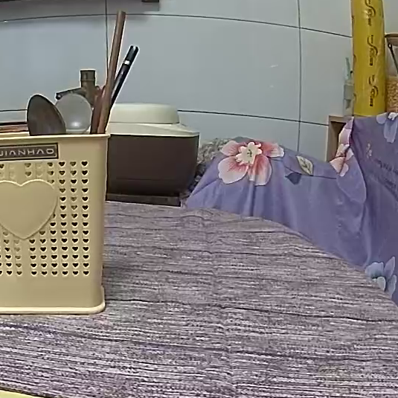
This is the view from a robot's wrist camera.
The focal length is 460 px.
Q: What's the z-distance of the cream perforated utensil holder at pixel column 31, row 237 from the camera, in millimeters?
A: 355 millimeters.
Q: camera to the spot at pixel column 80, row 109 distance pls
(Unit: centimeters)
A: 40.1 centimeters.
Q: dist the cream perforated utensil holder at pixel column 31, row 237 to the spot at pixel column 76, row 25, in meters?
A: 1.120 meters.
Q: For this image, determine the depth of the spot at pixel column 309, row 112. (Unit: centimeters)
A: 141.2 centimeters.
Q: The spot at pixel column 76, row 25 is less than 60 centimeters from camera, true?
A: No.
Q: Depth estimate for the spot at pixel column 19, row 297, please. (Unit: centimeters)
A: 36.4 centimeters.
